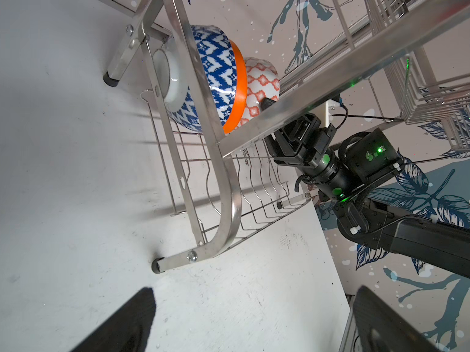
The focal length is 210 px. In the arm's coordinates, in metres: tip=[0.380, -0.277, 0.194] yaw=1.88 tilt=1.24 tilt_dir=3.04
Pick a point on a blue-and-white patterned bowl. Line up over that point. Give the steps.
Blue-and-white patterned bowl: at (214, 47)
Where the gripper would land: (104, 313)
Error right in the picture ≈ -0.027 m (measured in the arm's xy plane; from this camera angle, the point appears right of the landing spot)
Error up in the picture ≈ 0.202 m
Picture right, in the arm's axes = (cos(yaw), sin(yaw)) = (cos(1.88), sin(1.88)) = (-0.304, 0.953)
Picture up, in the arm's axes = (-sin(yaw), cos(yaw)) = (-0.953, -0.304)
Move = error right × picture right + error up × picture up = -0.027 × (-0.304, 0.953) + 0.202 × (-0.953, -0.304) = (-0.184, -0.087) m
Goal = tip + move = (0.380, -0.277) + (-0.184, -0.087) = (0.196, -0.364) m
Distance to move = √((-0.184)² + (-0.087)²) = 0.204 m
Already lined up (within 0.02 m)? 0.204 ≥ 0.02, so no
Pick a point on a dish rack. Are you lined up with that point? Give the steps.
Dish rack: at (239, 195)
Where the gripper would land: (104, 313)
Error right in the picture ≈ 0.020 m
Error up in the picture ≈ 0.069 m
Picture right, in the arm's axes = (cos(yaw), sin(yaw)) = (cos(1.88), sin(1.88)) = (-0.304, 0.953)
Picture up, in the arm's axes = (-sin(yaw), cos(yaw)) = (-0.953, -0.304)
Move = error right × picture right + error up × picture up = 0.020 × (-0.304, 0.953) + 0.069 × (-0.953, -0.304) = (-0.072, -0.002) m
Goal = tip + move = (0.380, -0.277) + (-0.072, -0.002) = (0.308, -0.279) m
Distance to move = √((-0.072)² + (-0.002)²) = 0.072 m
Lined up (within 0.02 m)? 0.072 ≥ 0.02, so no
